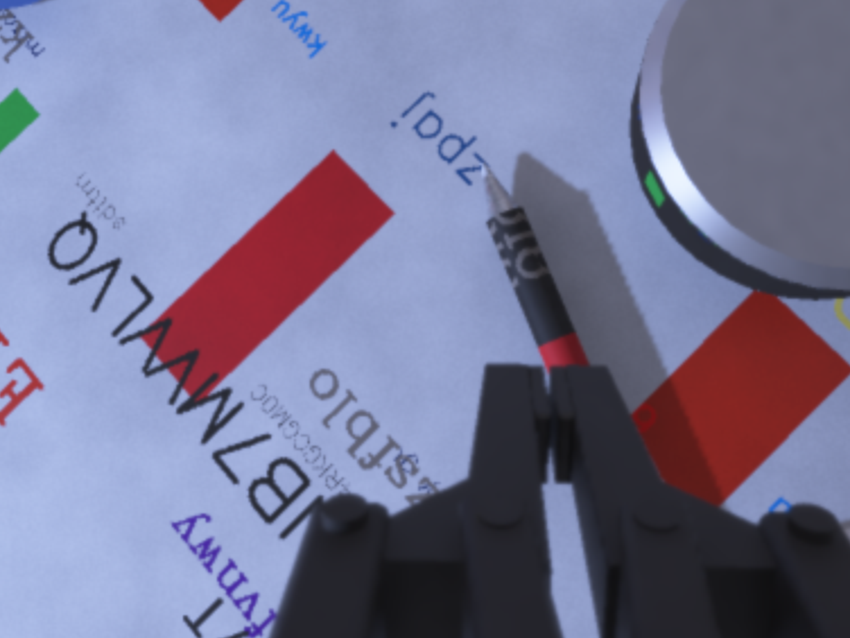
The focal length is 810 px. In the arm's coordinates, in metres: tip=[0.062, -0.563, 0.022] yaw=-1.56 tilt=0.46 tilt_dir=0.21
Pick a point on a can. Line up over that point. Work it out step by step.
Can: pixel (839, 107)
Spot straight below the gripper: (551, 383)
Offset right in the picture ≈ 0.061 m
Offset up in the picture ≈ 0.058 m
Picture right, in the arm's axes = (cos(yaw), sin(yaw)) = (cos(-1.56), sin(-1.56)) = (0.011, -1.000)
Picture up, in the arm's axes = (-sin(yaw), cos(yaw)) = (1.000, 0.011)
Move = offset right · picture right + offset up · picture up = 0.061 · (0.011, -1.000) + 0.058 · (1.000, 0.011) = (0.059, -0.060) m
New position = tip + move = (0.062, -0.563) + (0.059, -0.060) = (0.121, -0.623) m
Length of the move = √(0.059² + (-0.060)²) = 0.084 m
Lined up already (within 0.02 m)? 0.084 ≥ 0.02, so no
